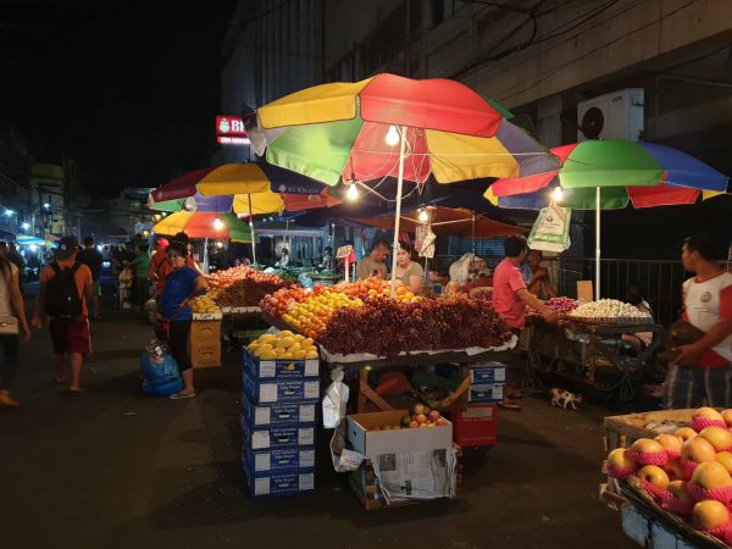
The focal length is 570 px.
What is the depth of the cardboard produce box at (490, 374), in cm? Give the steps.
Opposite edges: (469, 372), (506, 371)
True size ≈ 34.8 cm
Apparent size = sqrt((506 - 469)^2 + (372 - 371)^2) = 37 px
Distance = focal length * true size / apparent size = 570 * 34.8 / 37 = 536.1 cm
